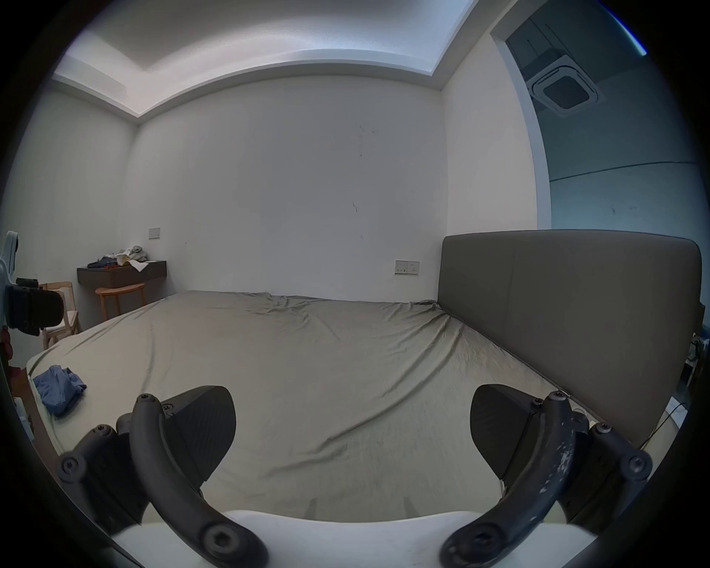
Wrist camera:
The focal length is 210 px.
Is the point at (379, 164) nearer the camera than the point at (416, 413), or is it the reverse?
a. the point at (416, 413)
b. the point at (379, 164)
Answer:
a. the point at (416, 413)
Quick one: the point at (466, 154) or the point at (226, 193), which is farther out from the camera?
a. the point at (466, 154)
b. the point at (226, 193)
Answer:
b. the point at (226, 193)
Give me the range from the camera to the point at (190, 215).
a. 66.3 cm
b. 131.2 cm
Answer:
b. 131.2 cm
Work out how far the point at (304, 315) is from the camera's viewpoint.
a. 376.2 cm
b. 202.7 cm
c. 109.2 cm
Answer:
c. 109.2 cm
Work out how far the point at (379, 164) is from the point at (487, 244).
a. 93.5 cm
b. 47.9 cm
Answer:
a. 93.5 cm
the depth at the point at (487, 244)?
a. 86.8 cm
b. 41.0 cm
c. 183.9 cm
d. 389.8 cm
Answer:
a. 86.8 cm
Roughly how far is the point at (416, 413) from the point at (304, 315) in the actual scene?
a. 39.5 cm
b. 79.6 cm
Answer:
b. 79.6 cm
